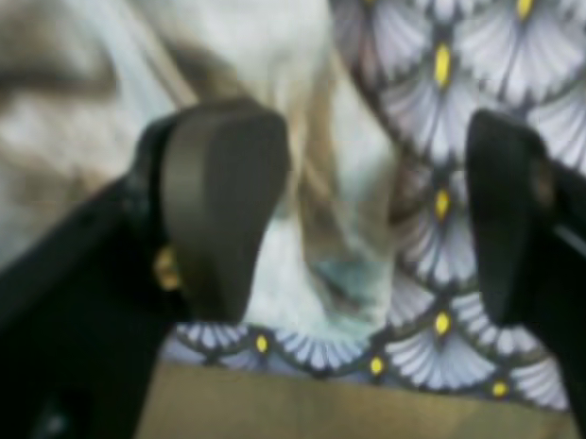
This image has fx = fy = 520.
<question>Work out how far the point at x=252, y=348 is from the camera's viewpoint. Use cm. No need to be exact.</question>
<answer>Maybe 19 cm.</answer>
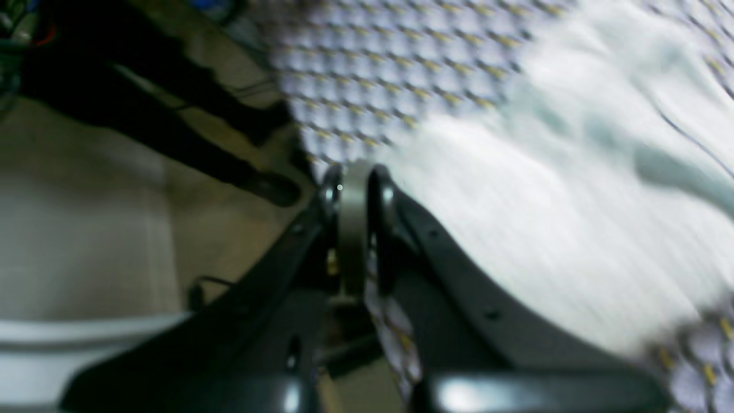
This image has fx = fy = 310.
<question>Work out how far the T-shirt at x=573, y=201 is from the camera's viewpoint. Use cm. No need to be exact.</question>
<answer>Maybe 20 cm.</answer>
